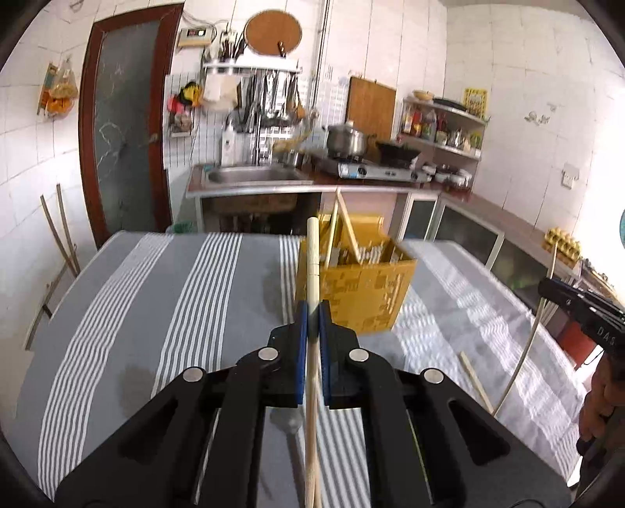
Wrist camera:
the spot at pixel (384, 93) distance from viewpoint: 1.518 m.
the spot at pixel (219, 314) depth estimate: 0.349 m.
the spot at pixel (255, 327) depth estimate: 0.342 m.
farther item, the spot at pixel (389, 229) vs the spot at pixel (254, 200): The spot at pixel (389, 229).
